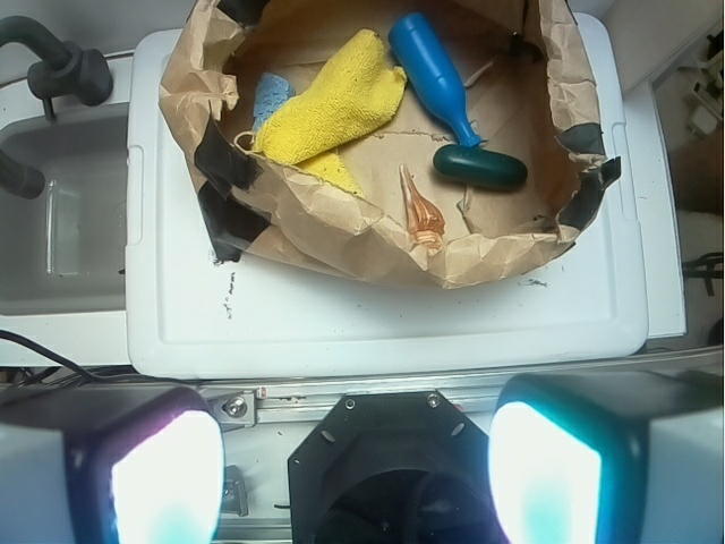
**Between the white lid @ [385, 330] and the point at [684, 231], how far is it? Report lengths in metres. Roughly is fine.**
0.27 metres

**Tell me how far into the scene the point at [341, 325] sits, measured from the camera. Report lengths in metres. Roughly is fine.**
0.28 metres

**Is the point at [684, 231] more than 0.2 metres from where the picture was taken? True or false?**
true

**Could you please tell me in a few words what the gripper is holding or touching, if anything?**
Nothing at the moment

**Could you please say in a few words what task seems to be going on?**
Picking items from a paper bag

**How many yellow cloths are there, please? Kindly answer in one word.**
One

